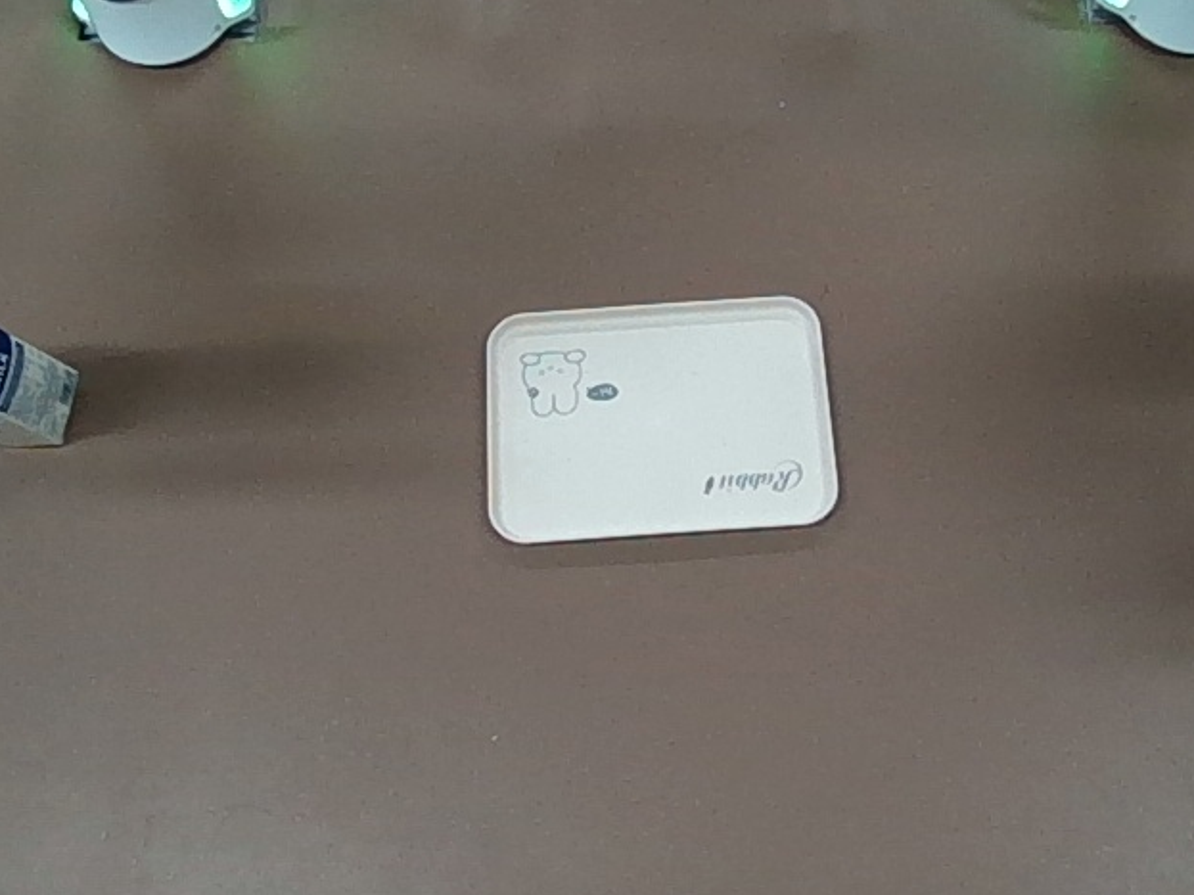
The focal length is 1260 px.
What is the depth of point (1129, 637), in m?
1.063
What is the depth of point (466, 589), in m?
1.089
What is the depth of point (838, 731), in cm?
103.6
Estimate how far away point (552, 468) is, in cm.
111.8
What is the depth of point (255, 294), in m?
1.195
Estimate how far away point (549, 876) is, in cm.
100.4
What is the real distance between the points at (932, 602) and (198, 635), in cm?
62.7
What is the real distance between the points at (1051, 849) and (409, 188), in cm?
82.8
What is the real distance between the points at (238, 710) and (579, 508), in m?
0.331
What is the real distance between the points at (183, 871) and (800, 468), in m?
0.608
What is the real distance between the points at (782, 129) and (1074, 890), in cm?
73.4
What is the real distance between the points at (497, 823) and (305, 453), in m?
0.373
